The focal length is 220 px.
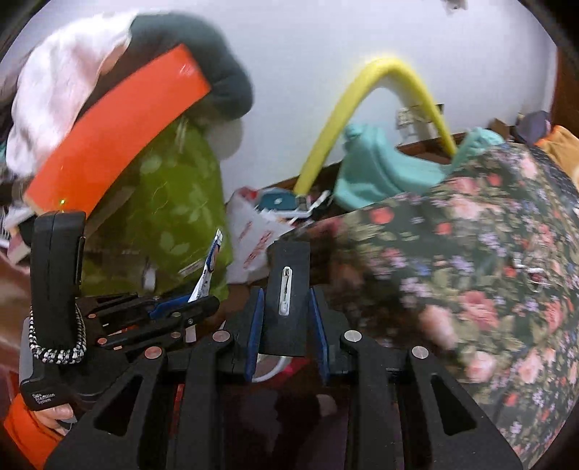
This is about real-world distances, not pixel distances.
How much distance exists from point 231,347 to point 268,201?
0.798 metres

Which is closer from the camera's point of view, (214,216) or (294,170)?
(214,216)

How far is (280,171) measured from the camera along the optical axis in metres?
0.874

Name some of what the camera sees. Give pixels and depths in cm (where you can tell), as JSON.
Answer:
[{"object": "tube", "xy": [210, 260]}, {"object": "orange band", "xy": [116, 134]}, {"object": "flat black box", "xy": [287, 289], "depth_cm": 12.6}]

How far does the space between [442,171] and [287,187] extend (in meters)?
0.621

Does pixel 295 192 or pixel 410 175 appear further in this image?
pixel 295 192

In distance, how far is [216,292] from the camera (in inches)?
28.13

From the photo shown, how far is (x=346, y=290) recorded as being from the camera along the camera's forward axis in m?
0.277

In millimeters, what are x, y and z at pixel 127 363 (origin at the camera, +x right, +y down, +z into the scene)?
(-79, 64, 80)

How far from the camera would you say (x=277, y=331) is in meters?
0.112

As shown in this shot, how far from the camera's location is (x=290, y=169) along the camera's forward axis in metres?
0.877

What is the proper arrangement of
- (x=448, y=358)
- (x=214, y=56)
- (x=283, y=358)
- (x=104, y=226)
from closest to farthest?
(x=448, y=358) → (x=104, y=226) → (x=214, y=56) → (x=283, y=358)

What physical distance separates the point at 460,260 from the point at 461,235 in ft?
0.109

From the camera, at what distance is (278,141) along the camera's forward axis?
0.758 m

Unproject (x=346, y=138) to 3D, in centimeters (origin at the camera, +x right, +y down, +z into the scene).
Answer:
(20.3, -31.7, 63.6)

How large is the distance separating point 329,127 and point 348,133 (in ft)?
0.452

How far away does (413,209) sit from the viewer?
9.76 inches

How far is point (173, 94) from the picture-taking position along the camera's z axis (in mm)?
216
